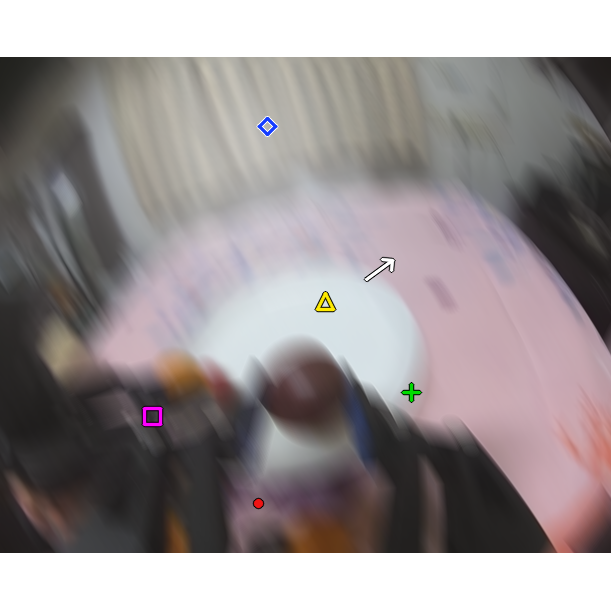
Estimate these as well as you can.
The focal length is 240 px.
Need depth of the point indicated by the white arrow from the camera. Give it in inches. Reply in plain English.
12.9 in.
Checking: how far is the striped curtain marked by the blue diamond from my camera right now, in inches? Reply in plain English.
The striped curtain marked by the blue diamond sits about 27.2 in away.
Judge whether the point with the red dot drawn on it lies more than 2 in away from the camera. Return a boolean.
true
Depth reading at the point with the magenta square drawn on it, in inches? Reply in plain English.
That's 3.9 in.
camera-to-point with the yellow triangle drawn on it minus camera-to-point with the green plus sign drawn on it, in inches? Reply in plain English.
About 5.1 in further away.
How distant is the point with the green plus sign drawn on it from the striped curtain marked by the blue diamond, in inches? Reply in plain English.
Close to 39.2 in.
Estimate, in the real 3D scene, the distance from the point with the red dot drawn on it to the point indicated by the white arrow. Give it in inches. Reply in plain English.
Looks like 13.5 in.
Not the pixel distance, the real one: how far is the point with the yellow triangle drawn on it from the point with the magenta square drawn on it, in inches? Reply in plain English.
Looks like 8.7 in.
